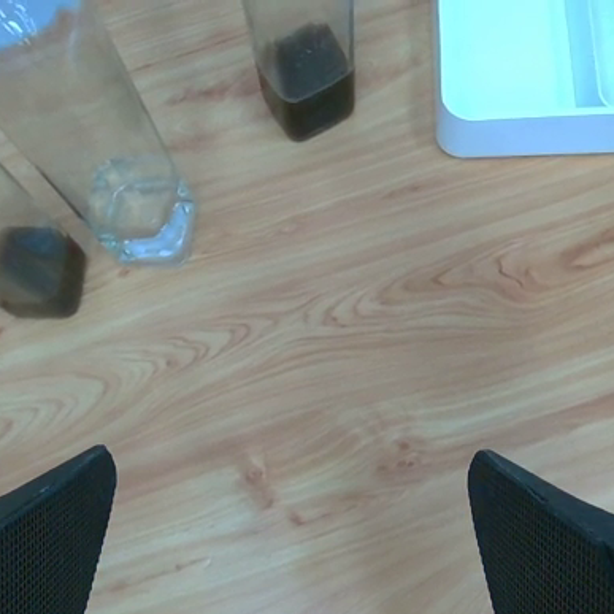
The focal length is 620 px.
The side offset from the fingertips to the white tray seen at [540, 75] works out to 16.8 cm right.
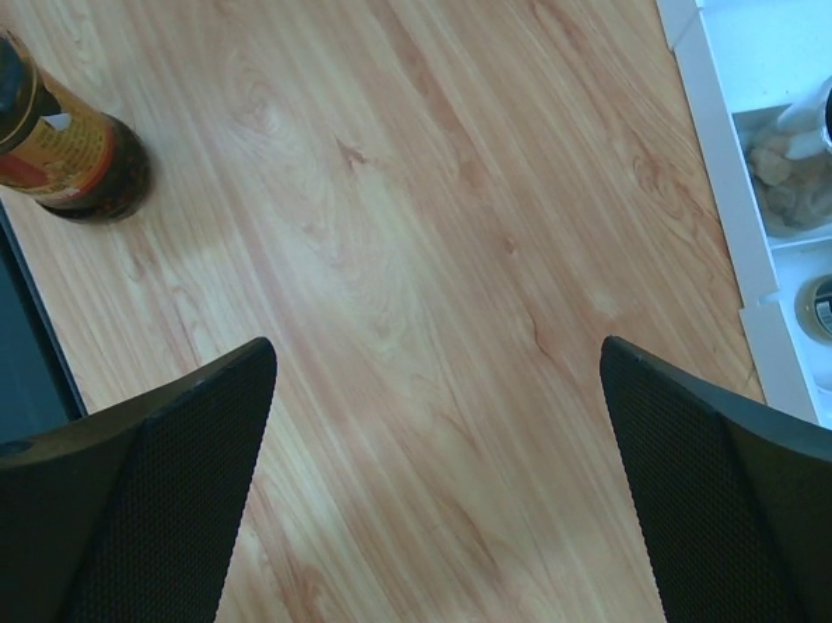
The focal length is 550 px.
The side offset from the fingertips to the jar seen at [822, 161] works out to 17.9 cm right.
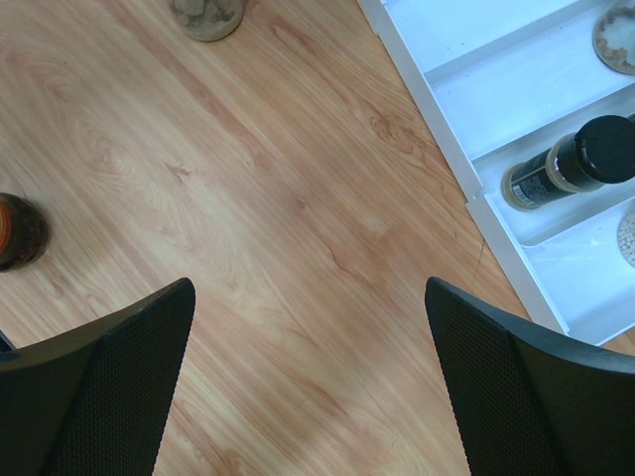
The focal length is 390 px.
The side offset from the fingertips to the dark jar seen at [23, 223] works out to 23.1 cm left.
